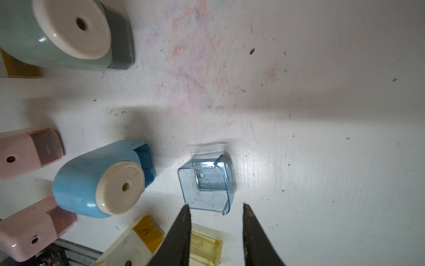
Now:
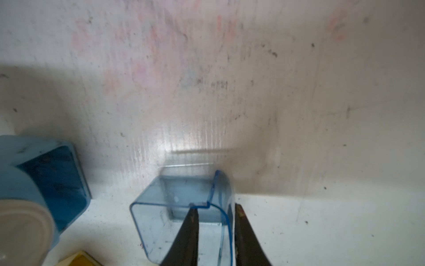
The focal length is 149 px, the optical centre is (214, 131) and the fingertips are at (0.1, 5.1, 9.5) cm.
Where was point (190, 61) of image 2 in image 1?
[205, 98]
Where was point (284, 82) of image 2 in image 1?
[251, 104]
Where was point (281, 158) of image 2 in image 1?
[257, 146]
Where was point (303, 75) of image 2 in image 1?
[260, 99]
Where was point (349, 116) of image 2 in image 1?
[291, 119]
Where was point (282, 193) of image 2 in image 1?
[263, 169]
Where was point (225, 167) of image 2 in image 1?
[226, 152]
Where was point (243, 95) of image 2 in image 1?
[231, 112]
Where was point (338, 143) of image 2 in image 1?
[289, 135]
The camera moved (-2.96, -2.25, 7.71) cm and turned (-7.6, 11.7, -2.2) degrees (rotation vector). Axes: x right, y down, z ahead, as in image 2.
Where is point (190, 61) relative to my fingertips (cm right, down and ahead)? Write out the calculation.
Match in image 1: (205, 98)
Lens distortion: small, but non-square pixels can throw off triangulation
Depth by eye ~ 8.1 cm
Right of the camera ~ -1.3 cm
Down from the camera ~ -3.5 cm
From the fingertips = (right, down, depth) - fingertips = (-1.3, -3.5, 8.1) - (0.1, 5.1, 9.5) = (-1.4, -8.6, -1.4) cm
If I closed now, would that point be between the fingertips? no
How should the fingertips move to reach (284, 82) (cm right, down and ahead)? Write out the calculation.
Match in image 1: (251, 104)
Lens distortion: small
Corrected for the turn = (251, 104) rotated by (7.6, -11.7, 2.2) degrees = (222, 85)
Parallax in x = 222 - 284 = -62 px
Pixels from centre = 222 - 214 = 8 px
Depth = (focal length * move right - pixels from centre * move ahead) / parallax = (149 * (-2.96) - 8 * 7.71) / (-62) = (-441.04 - 61.68) / (-62) = -502.72 / (-62) = 8.1 cm
Right of the camera ~ 3.8 cm
Down from the camera ~ -2.4 cm
From the fingertips = (right, down, depth) - fingertips = (3.8, -2.4, 8.1) - (0.1, 5.1, 9.5) = (3.7, -7.5, -1.4) cm
If I closed now, would that point be between the fingertips? no
